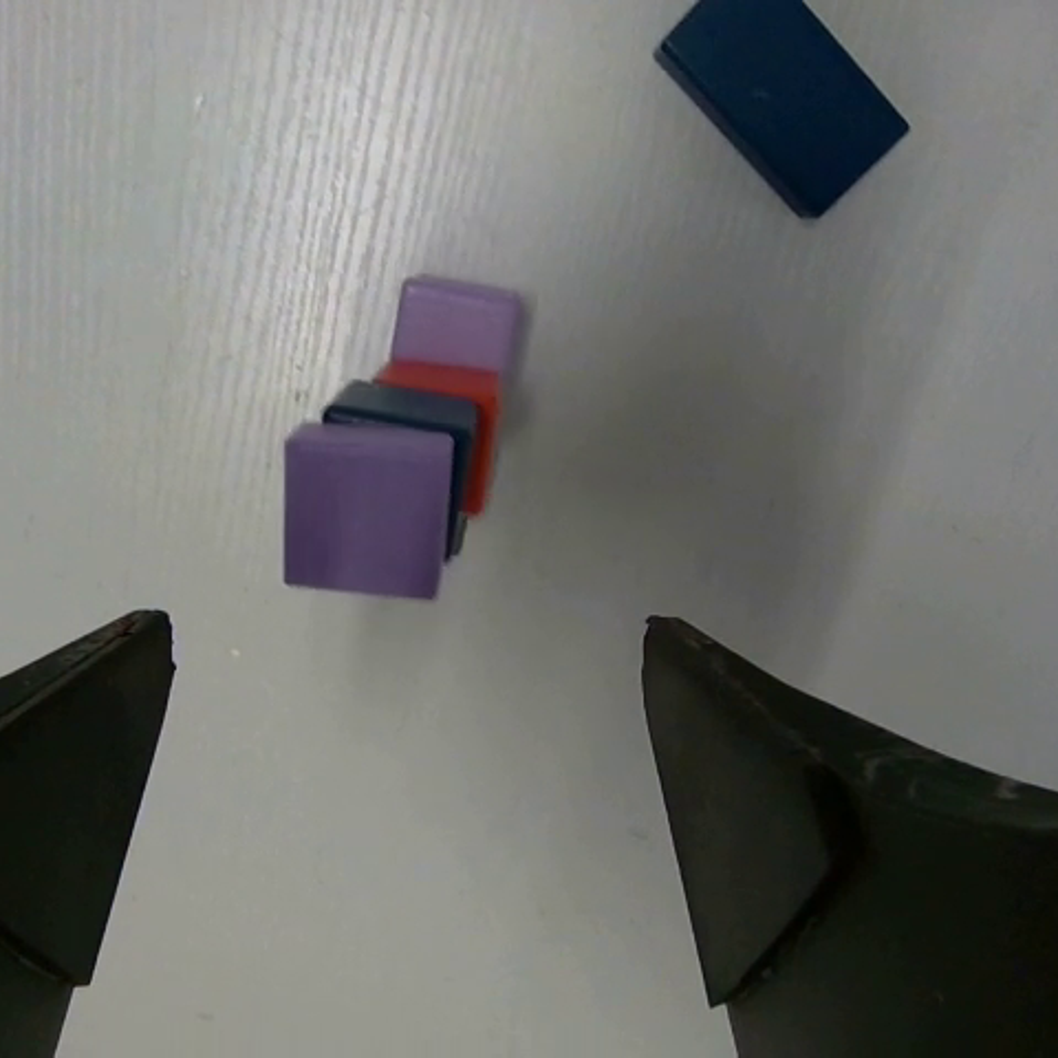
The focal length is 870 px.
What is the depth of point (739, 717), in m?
0.101
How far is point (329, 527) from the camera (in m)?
0.161
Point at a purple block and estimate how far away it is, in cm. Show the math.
Pixel: (364, 486)
Opposite edges: (358, 591), (371, 426)
Apparent size = √((371 - 358)² + (591 - 426)²) = 166 px
Actual size ≈ 3.1 cm
Depth = focal length × actual size / apparent size = 870 × 3.1 / 166 = 16.2 cm
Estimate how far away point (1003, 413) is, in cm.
24.5
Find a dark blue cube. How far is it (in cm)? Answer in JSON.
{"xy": [761, 65], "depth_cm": 20.9}
